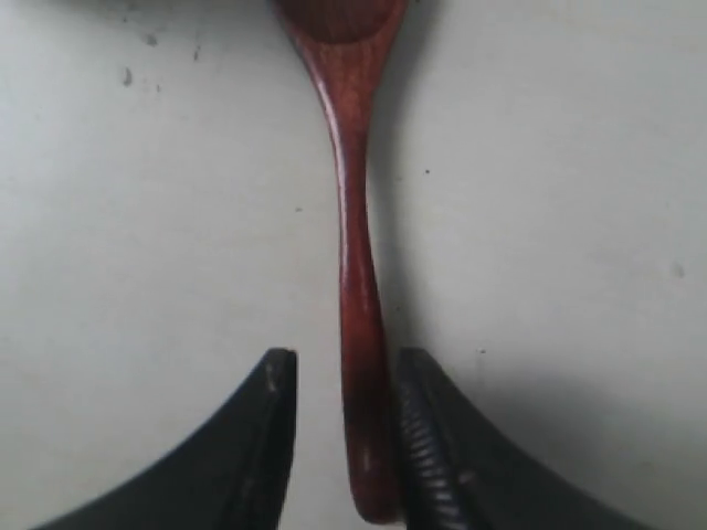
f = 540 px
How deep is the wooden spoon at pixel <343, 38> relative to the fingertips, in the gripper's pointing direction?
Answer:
0.052 m forward.
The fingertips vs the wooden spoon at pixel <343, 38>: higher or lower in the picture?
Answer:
Lower.
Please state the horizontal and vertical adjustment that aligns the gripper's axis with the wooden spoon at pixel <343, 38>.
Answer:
0.001 m left / 0.072 m up.
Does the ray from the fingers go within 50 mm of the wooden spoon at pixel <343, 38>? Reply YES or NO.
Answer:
NO
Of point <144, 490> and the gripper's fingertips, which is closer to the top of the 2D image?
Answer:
The gripper's fingertips.
